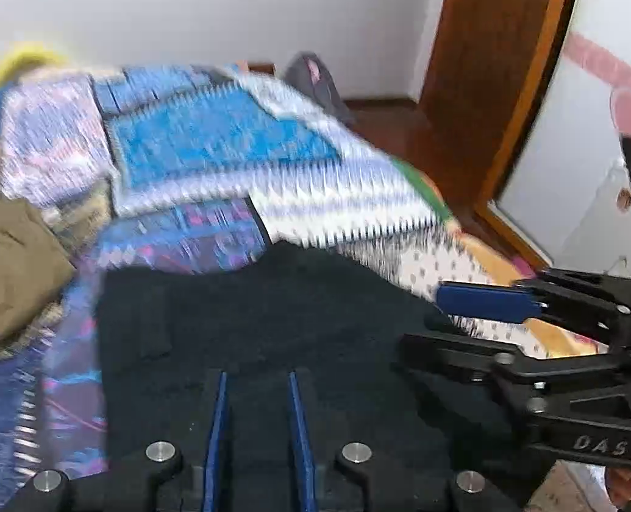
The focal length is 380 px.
[request] Is point (193,458) nearer the camera than point (465,178) is? Return a boolean.
[reply] True
[request] Which has the larger distance to the camera, point (141,40) or point (113,433)?
[reply] It would be point (141,40).
[request] Is point (410,284) farther from the camera than point (67,49)? Return a boolean.
[reply] False
[request] Tell me the distance between the camera and point (158,81). Give it in inches.
[reply] I'd estimate 22.3 in.
[request] Taking depth into account, what's the distance between point (193,458) and point (67,49)? Give it in inches.
[reply] I get 59.0 in.
[request] what is distance between point (465,178) and point (113,433)
Give it in inches.
[reply] roughly 73.7 in
